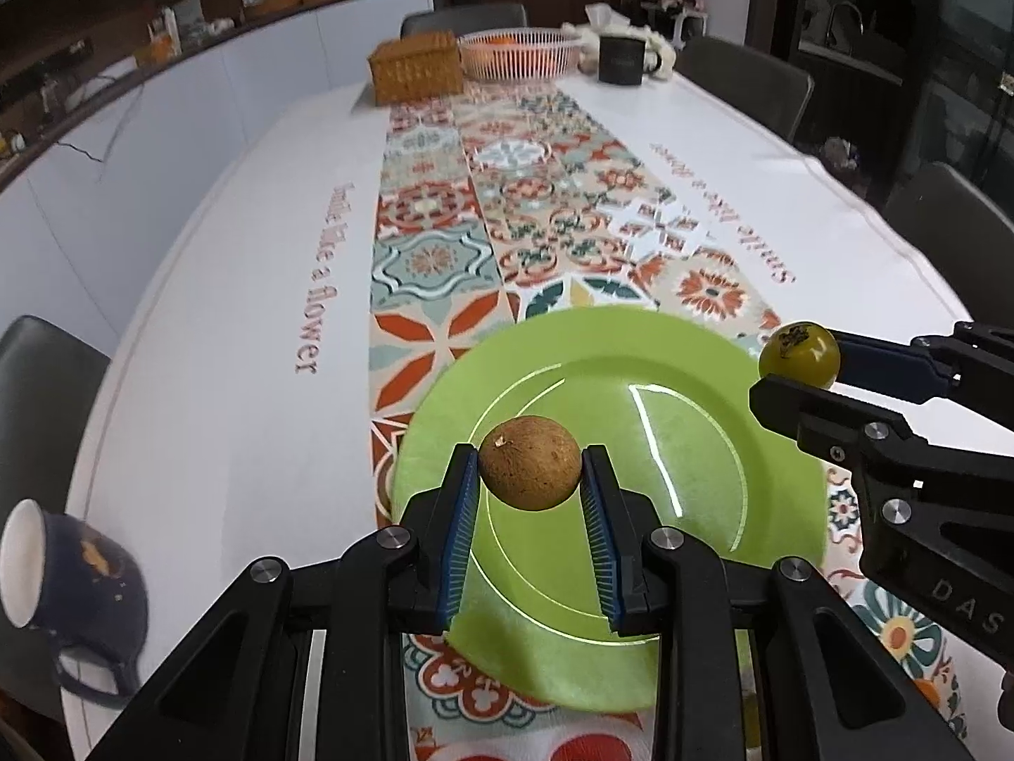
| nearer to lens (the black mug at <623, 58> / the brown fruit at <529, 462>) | brown fruit |
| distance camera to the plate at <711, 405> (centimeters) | 23 |
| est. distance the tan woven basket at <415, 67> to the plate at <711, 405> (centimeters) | 69 |
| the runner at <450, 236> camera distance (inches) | 14 |
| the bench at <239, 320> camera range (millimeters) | 299 |
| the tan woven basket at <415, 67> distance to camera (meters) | 0.60 |
